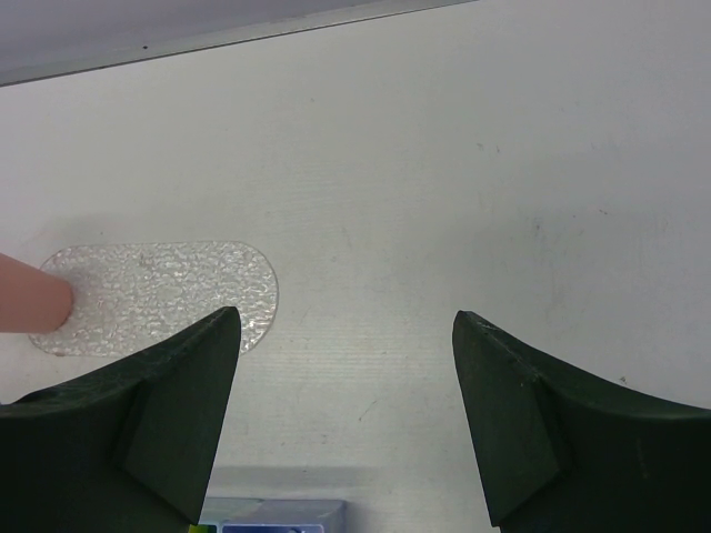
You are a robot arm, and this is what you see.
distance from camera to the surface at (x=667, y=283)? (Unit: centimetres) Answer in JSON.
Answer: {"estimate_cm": 33.9}
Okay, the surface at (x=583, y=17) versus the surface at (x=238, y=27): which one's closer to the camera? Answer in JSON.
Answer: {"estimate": "surface at (x=583, y=17)"}
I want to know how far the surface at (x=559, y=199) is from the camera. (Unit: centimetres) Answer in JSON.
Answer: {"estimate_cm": 37.5}
